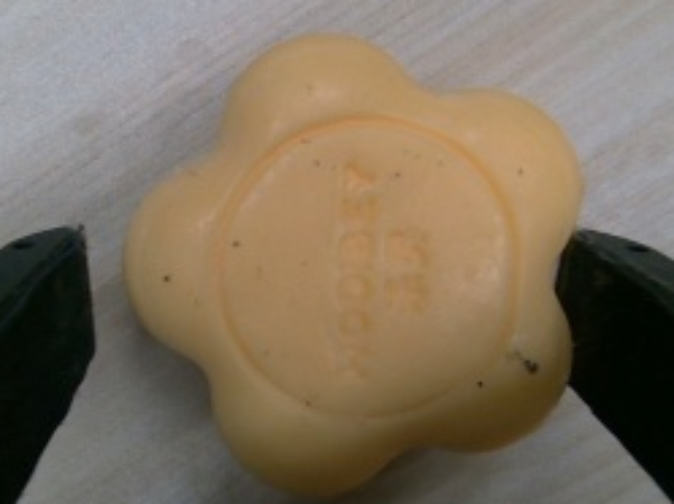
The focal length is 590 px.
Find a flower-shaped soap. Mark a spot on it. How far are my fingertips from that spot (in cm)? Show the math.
Where the fingertips would meet: at (336, 270), depth ≈ 11.2 cm
Flower-shaped soap: at (342, 253), depth ≈ 7.7 cm
Ahead = object depth - fingertip depth = 7.7 - 11.2 = -3.5 cm
Right of the fingertips ≈ -0.2 cm
Down from the fingertips ≈ -0.3 cm
Distance = √(ahead² + right² + down²) = √((-3.5)² + (-0.2)² + (-0.3)²) = 3.5 cm
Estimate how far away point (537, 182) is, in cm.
8.1
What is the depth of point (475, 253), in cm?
7.7
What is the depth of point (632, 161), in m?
0.108
